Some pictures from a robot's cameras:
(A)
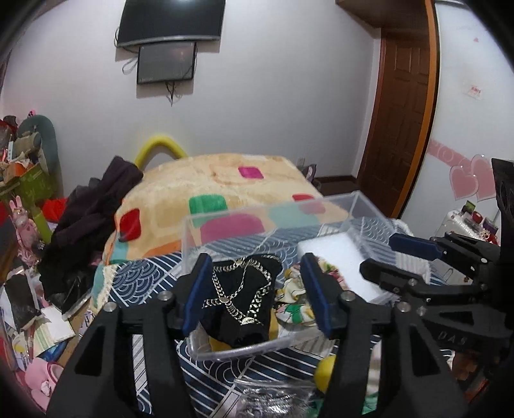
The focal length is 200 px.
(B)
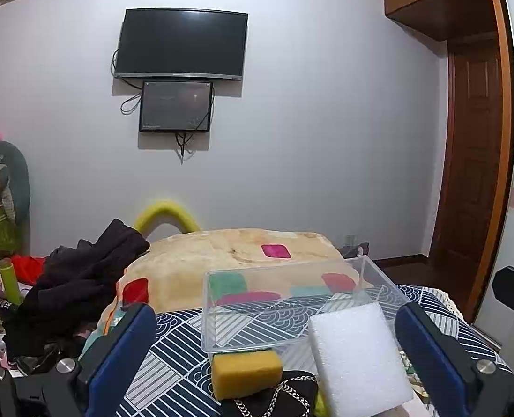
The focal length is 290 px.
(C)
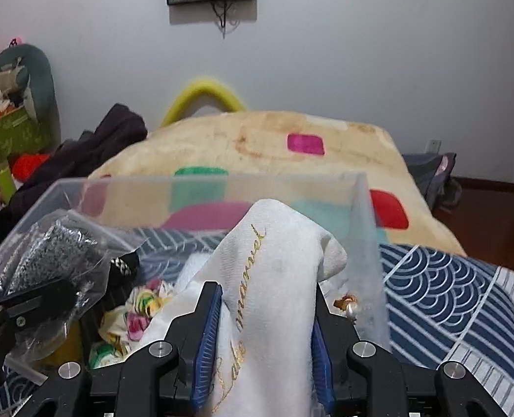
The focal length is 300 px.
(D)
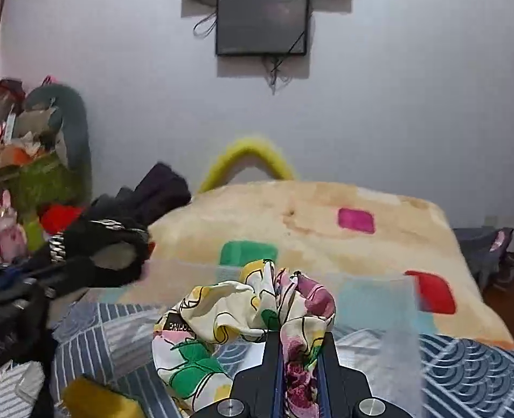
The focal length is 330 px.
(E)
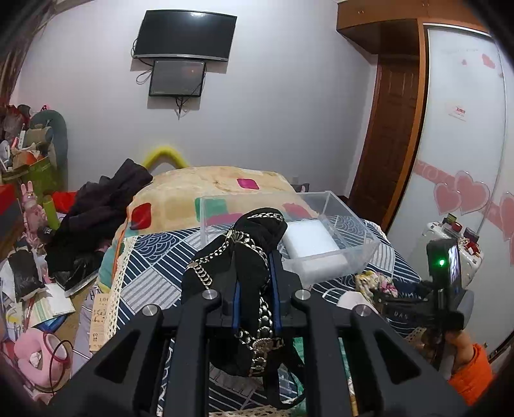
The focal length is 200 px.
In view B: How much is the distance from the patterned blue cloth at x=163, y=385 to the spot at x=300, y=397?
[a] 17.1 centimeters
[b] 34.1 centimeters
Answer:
a
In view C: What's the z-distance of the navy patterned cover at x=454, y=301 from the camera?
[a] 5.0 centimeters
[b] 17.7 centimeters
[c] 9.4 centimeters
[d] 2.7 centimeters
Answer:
b
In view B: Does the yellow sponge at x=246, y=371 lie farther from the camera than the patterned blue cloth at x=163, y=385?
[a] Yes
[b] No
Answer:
b
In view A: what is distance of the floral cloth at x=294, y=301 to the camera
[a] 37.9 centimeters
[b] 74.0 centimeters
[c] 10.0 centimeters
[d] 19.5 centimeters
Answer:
d
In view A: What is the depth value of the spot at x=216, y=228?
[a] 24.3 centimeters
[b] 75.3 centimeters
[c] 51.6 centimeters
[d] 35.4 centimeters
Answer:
a
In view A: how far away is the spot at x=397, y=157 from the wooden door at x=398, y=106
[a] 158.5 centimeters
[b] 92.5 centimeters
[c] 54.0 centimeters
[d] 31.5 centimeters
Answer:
c
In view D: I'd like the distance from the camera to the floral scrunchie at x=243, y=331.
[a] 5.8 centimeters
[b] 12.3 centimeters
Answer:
b
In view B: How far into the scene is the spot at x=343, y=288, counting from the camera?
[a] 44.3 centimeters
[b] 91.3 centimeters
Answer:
a
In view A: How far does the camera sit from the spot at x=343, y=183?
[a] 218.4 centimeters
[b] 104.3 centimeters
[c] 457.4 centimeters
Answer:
a
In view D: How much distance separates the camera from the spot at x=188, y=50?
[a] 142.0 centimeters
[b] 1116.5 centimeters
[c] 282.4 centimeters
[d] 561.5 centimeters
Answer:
a
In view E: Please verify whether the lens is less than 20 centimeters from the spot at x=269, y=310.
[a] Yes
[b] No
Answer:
a
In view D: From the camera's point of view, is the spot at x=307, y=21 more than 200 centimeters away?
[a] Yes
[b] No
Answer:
b
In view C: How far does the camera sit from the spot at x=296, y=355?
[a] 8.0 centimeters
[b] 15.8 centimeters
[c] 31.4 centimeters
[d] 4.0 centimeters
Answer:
a
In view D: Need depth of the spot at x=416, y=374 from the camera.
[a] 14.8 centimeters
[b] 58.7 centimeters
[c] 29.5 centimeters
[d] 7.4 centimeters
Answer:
a
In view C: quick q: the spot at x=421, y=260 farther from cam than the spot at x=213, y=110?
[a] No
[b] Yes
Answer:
a
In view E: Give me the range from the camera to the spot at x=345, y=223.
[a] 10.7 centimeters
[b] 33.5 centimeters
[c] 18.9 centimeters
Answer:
b
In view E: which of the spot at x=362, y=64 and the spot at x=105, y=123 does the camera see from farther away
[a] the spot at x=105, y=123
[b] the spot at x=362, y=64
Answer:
b
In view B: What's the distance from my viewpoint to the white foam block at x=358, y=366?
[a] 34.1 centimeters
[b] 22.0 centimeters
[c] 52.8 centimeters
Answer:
b
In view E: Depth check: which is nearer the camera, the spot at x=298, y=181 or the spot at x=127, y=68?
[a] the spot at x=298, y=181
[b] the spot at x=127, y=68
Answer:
b
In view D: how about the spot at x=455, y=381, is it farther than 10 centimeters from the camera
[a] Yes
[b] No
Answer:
a
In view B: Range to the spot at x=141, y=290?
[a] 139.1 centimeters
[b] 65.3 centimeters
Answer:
b
